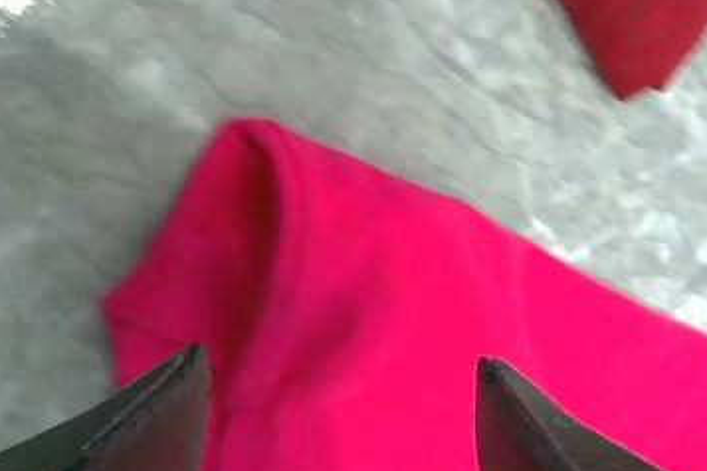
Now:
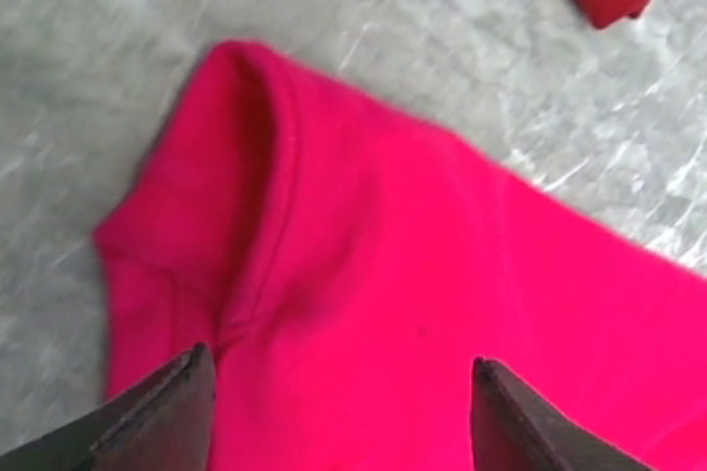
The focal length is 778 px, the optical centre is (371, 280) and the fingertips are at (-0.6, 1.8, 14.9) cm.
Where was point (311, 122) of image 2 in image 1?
[319, 193]
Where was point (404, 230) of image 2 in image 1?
[415, 301]
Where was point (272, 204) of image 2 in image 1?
[278, 273]
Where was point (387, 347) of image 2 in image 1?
[397, 414]
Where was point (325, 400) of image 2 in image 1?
[333, 468]
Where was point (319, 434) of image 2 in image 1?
out of view
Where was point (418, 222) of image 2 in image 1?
[430, 293]
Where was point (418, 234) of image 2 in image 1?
[430, 304]
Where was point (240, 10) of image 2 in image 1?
[254, 88]
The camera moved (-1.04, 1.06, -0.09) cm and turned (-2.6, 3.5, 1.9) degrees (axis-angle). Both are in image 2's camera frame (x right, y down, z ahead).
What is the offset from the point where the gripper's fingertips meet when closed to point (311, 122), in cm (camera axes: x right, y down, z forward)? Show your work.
Same point in image 1: (319, 193)
Lens distortion: small
Corrected for the turn = (319, 193) rotated by (2.6, -3.5, -1.9) degrees = (267, 159)
Parallax in x = 267 - 311 = -44 px
Pixels from centre = 267 - 371 = -104 px
Depth = (focal length · move right - pixels from centre · move ahead) / parallax = (778 · (-1.04) - (-104) · (-0.09)) / (-44) = (-809.12 - 9.36) / (-44) = -818.48 / (-44) = 18.6 cm
Right of the camera = (x - centre x) · depth / focal length = (311 - 371) · 18.6 / 778 = -1.4 cm
Down from the camera = (y - centre y) · depth / focal length = (122 - 280) · 18.6 / 778 = -3.8 cm
Offset = (right, down, depth) - fingertips = (-1.4, -3.8, 18.6) - (-0.6, 1.8, 14.9) = (-0.8, -5.6, 3.7) cm
Between the fingers? no
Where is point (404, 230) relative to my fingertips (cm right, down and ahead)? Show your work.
Same point in image 1: (415, 301)
Lens distortion: small
Corrected for the turn = (415, 301) rotated by (2.6, -3.5, -1.9) degrees = (368, 265)
Parallax in x = 368 - 404 = -36 px
Pixels from centre = 368 - 371 = -3 px
Depth = (focal length · move right - pixels from centre · move ahead) / parallax = (778 · (-1.04) - (-3) · (-0.09)) / (-36) = (-809.12 - 0.27) / (-36) = -809.39 / (-36) = 22.5 cm
Right of the camera = (x - centre x) · depth / focal length = (404 - 371) · 22.5 / 778 = 1.0 cm
Down from the camera = (y - centre y) · depth / focal length = (230 - 280) · 22.5 / 778 = -1.4 cm
Offset = (right, down, depth) - fingertips = (1.0, -1.4, 22.5) - (-0.6, 1.8, 14.9) = (1.6, -3.2, 7.6) cm
Between the fingers? no
